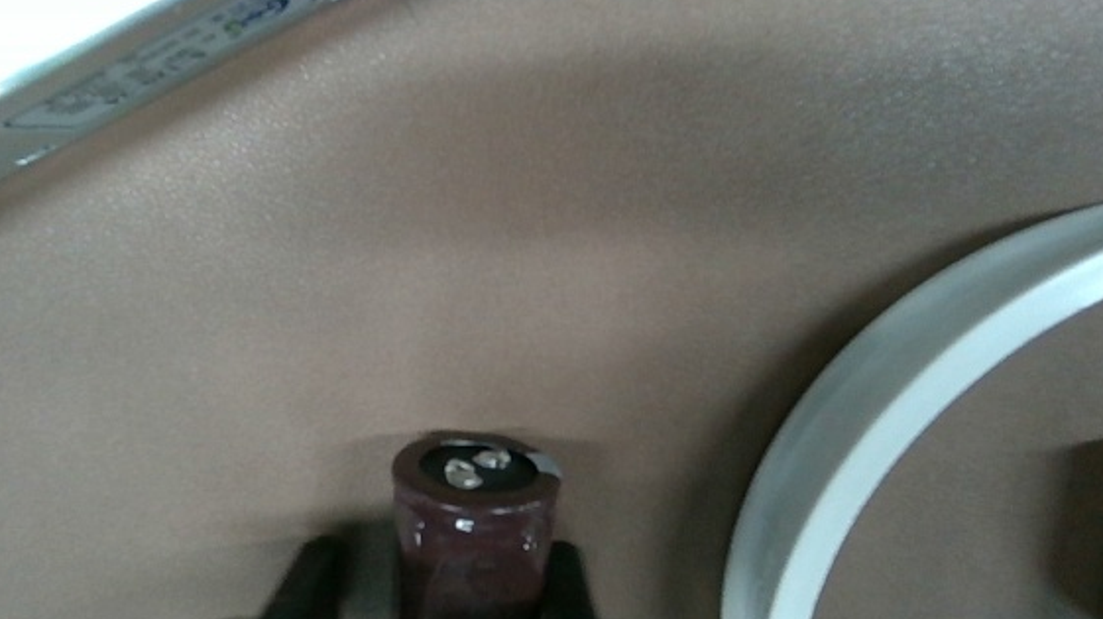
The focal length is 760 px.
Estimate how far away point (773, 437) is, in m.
0.147
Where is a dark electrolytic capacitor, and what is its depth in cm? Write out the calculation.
Pixel: (472, 498)
Endpoints: (400, 609), (537, 616)
Size in the image = √((537 − 400)² + (616 − 609)²) = 137 px
Actual size ≈ 2.4 cm
Depth = focal length × actual size ÷ size in the image = 760 × 2.4 ÷ 137 = 13.3 cm
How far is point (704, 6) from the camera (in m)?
0.129
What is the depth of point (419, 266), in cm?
14.1
